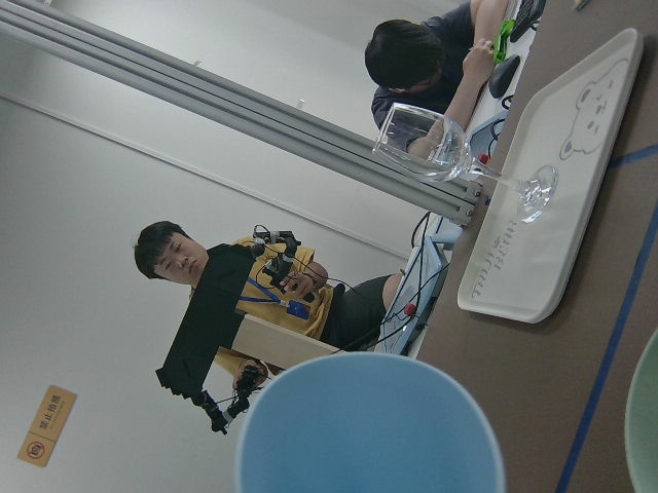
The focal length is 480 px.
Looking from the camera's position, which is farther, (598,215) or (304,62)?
(304,62)

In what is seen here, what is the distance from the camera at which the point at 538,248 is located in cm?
50.7

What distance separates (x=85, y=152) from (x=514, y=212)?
2.523 m

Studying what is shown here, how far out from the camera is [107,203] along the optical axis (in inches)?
99.90

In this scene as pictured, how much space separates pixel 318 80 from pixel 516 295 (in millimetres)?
2431

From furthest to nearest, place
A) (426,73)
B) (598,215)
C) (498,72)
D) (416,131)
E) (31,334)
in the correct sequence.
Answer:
(31,334) → (426,73) → (498,72) → (416,131) → (598,215)

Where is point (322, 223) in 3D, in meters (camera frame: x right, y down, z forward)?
(-0.040, -0.143, 2.644)

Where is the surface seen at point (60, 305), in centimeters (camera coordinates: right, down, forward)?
(-139.5, 29.2, 247.3)

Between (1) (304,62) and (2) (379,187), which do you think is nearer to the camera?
(2) (379,187)

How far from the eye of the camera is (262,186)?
2635 millimetres

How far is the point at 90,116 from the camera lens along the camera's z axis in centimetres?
256.7

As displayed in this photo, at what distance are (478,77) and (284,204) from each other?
1.469 metres

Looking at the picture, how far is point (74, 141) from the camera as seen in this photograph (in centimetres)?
254.6

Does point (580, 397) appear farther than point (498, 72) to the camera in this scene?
No

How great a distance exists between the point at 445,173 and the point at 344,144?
225 millimetres

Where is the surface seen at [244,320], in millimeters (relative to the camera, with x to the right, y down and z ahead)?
(-234, 197, 1309)

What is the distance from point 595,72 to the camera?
0.527 meters

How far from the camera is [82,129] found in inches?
100.54

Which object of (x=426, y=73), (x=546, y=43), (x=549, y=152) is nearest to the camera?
(x=549, y=152)

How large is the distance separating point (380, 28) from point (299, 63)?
145.5 centimetres

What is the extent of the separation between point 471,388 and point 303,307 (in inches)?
52.19

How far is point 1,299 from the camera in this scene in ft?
8.043

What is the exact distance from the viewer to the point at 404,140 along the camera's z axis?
1.711 ft
